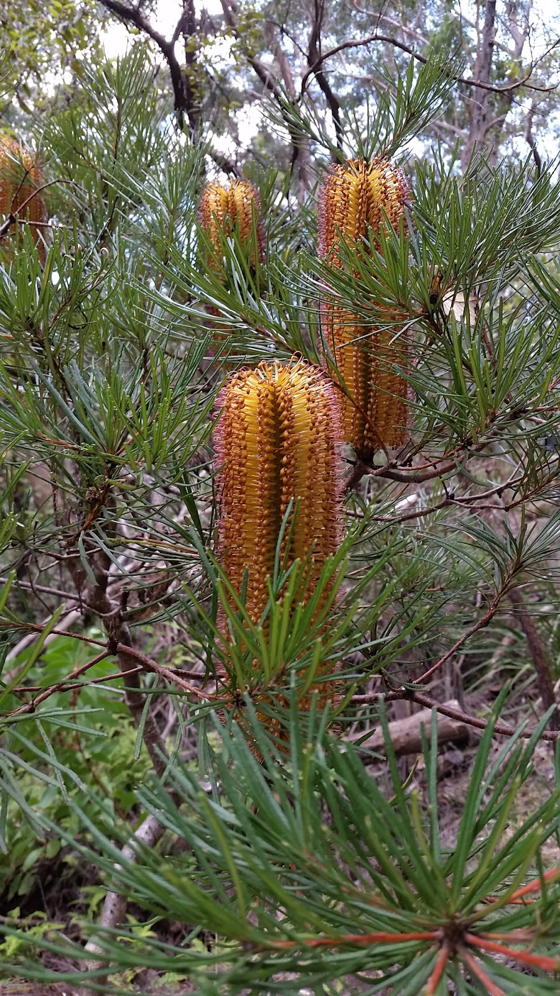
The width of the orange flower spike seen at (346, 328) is 5 centimeters.
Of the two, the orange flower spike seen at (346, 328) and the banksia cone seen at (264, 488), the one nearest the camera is the banksia cone.
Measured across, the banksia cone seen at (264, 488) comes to 7 centimeters.
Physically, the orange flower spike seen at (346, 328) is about 20 centimeters in length.
